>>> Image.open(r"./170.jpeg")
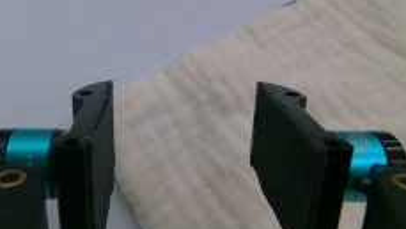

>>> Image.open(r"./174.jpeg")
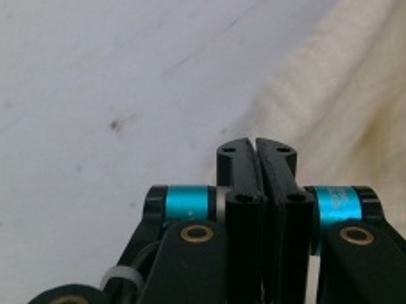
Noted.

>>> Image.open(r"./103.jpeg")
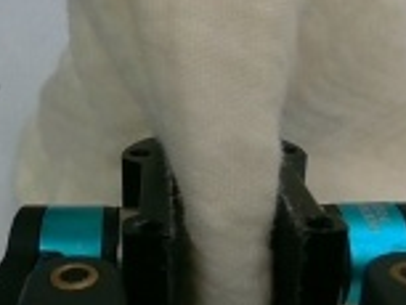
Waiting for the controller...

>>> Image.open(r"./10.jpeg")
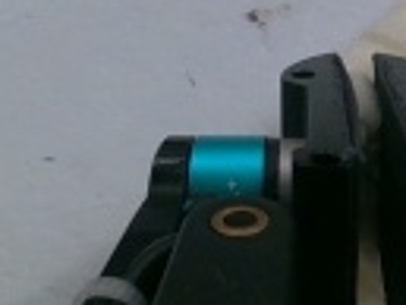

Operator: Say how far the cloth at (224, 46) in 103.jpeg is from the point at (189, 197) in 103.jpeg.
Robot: Approximately 2.2 cm.
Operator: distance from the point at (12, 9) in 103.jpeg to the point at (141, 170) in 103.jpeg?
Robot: 18.5 cm or so.
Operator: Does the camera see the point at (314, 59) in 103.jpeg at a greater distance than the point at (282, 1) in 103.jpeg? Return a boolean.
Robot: True
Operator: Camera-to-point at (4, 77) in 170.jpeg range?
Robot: Around 14.1 cm.
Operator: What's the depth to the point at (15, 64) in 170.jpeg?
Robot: 14.5 cm.
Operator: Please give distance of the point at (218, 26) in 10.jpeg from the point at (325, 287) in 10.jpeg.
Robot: Close to 11.4 cm.
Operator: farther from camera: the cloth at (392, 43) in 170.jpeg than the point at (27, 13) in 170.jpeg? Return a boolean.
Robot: True
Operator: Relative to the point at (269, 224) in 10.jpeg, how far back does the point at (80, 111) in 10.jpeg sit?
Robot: Depth difference is 9.8 cm.
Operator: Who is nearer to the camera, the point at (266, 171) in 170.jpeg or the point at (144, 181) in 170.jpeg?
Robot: The point at (266, 171) in 170.jpeg is in front.
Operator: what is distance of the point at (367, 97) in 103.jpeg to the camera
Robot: 14.2 cm or so.
